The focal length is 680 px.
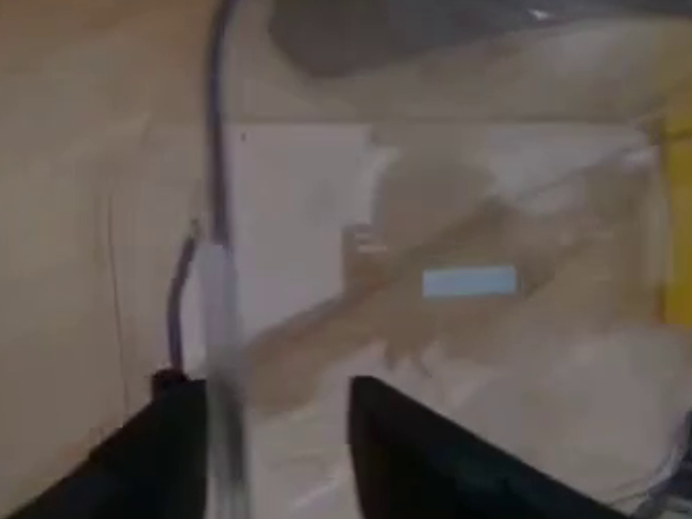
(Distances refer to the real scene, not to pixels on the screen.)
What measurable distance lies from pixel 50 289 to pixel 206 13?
4.12 inches

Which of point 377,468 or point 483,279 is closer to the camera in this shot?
point 377,468

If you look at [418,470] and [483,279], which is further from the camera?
[483,279]

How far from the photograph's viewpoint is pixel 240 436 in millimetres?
227

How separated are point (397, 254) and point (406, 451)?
202mm

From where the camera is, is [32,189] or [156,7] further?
[156,7]

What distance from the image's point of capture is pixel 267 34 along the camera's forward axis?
236 millimetres

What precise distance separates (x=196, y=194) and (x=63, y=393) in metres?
0.08

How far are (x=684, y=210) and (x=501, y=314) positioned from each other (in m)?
0.13

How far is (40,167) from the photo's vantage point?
18.4cm

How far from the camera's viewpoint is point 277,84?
239mm

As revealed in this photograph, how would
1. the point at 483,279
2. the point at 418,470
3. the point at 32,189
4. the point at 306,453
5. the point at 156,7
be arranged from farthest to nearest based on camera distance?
the point at 483,279, the point at 306,453, the point at 156,7, the point at 32,189, the point at 418,470

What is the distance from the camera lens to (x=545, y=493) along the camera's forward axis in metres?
0.07

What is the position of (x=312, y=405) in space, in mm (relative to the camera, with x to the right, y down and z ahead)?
(-13, 55, 251)

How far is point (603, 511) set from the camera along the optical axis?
0.225ft

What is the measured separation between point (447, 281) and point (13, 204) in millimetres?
190

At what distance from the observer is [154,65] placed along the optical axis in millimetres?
208

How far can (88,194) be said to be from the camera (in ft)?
0.64

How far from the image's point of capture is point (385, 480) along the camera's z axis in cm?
8.8

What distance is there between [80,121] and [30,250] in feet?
0.14

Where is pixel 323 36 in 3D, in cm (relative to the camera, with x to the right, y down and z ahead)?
(-0.9, -8.1, 25.1)

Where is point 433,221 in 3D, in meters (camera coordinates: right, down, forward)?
(0.036, -0.016, 0.299)

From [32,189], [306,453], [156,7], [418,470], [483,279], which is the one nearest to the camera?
[418,470]
